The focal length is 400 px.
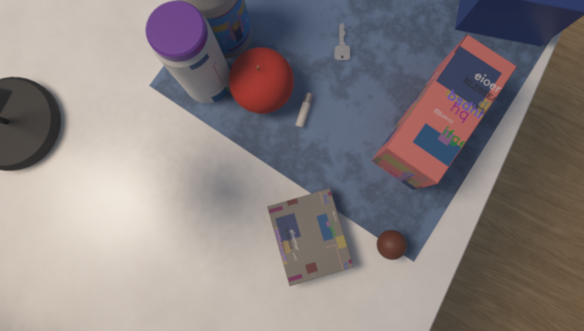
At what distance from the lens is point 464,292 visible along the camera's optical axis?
1238mm

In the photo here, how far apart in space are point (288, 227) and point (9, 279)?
1.131 feet

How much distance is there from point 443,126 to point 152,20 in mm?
300

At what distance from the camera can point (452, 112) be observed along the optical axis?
0.409 m

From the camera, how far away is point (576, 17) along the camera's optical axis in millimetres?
439

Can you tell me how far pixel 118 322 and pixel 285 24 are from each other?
1.380 feet

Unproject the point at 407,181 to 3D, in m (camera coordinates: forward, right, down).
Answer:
(0.470, 0.135, 0.019)

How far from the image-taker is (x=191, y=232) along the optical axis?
487 millimetres

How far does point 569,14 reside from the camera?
436 millimetres

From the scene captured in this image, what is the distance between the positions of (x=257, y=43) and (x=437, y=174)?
279 mm

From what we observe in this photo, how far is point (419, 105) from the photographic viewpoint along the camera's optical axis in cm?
41.1

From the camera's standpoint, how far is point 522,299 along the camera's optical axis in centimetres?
123.3

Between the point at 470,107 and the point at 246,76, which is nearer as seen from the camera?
the point at 470,107

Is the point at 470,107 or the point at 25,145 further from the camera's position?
the point at 25,145

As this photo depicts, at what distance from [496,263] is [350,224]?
3.210 feet

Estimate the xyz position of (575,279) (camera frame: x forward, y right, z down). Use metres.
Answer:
(1.238, 0.876, 0.352)

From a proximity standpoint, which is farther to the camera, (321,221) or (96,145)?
(96,145)

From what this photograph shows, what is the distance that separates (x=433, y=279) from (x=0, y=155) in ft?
1.779

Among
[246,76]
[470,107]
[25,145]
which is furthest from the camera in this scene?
[25,145]

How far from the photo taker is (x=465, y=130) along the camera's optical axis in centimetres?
40.6

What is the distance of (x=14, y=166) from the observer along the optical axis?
1.593 ft

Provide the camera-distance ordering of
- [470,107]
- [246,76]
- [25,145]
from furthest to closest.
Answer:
1. [25,145]
2. [246,76]
3. [470,107]

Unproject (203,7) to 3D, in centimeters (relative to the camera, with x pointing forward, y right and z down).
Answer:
(39.3, -8.7, -15.5)
